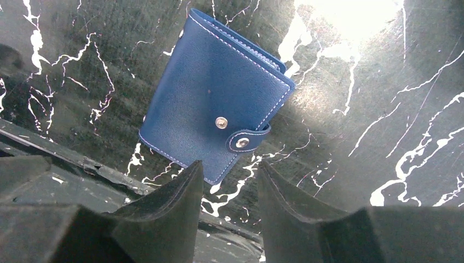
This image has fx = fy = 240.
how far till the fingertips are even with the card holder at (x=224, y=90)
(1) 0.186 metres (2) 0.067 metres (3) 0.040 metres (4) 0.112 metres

3

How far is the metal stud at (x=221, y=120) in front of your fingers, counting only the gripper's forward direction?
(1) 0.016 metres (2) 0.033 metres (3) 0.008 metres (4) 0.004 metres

2

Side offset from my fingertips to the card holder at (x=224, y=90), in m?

0.003 metres right.

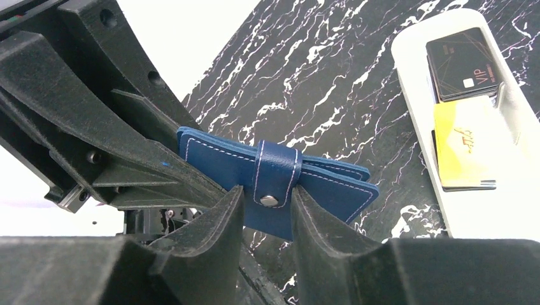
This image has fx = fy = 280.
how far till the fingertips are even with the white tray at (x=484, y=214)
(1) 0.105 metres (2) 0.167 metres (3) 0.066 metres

3

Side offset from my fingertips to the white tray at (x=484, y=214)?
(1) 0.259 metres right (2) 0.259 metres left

1

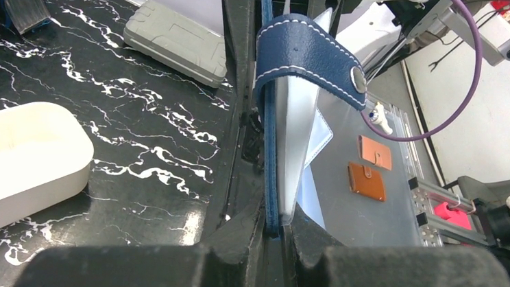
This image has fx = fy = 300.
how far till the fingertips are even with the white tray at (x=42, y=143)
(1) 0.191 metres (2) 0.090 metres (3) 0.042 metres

1

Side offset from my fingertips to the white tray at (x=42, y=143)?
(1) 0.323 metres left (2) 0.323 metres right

1

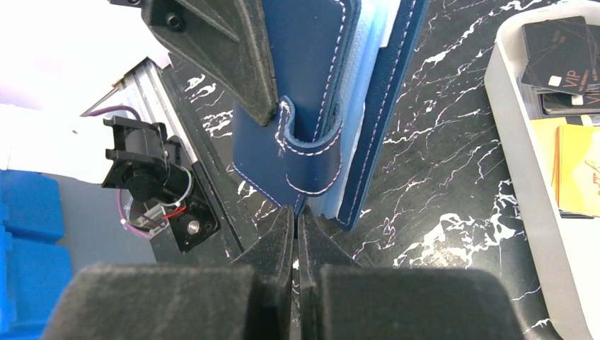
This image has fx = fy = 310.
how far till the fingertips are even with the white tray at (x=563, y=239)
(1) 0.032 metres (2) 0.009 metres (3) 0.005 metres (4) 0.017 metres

1

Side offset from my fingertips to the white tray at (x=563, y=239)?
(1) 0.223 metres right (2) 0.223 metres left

1

